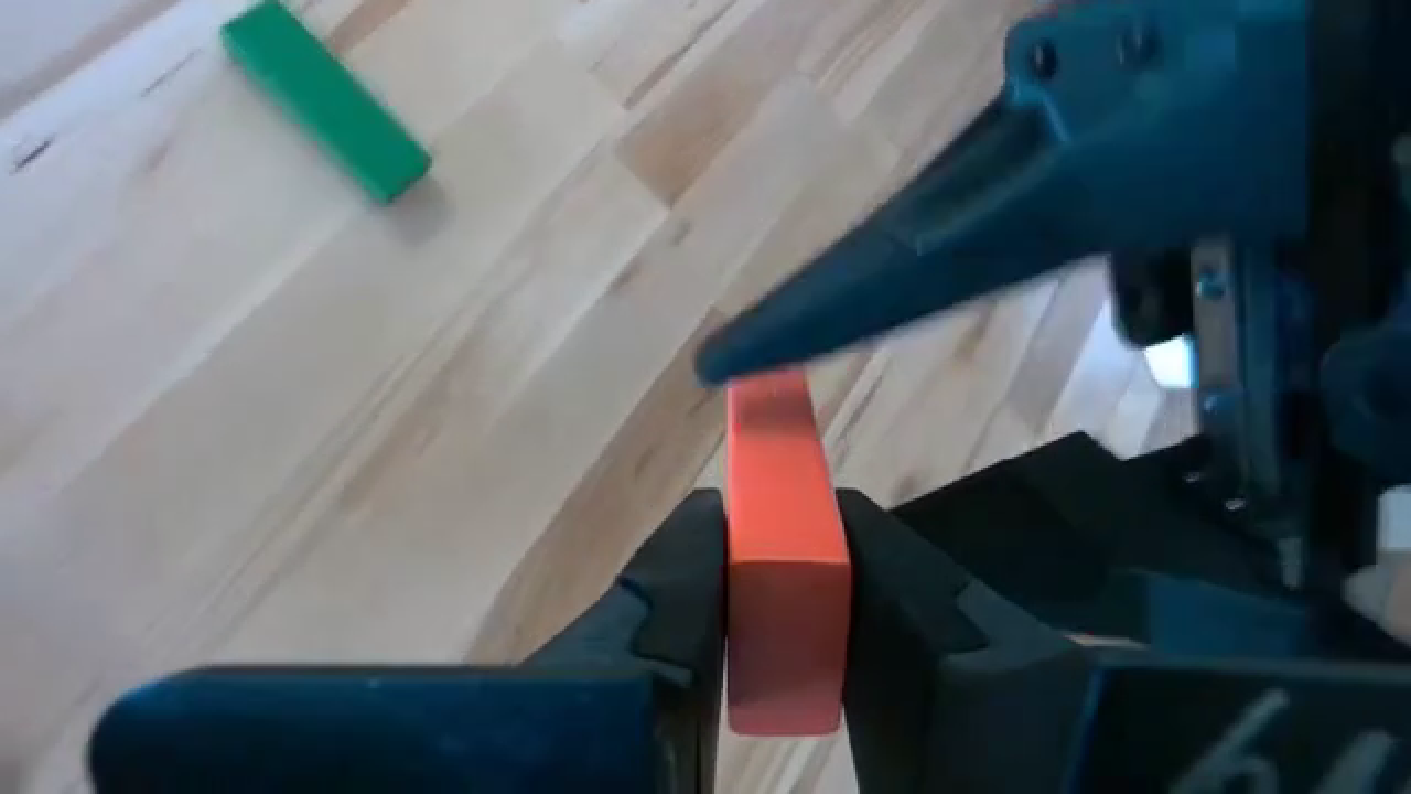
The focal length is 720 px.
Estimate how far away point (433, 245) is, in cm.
28.6
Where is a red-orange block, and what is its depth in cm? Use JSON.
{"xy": [781, 550], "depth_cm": 8.1}
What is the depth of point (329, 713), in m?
0.035
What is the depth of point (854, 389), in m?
0.383
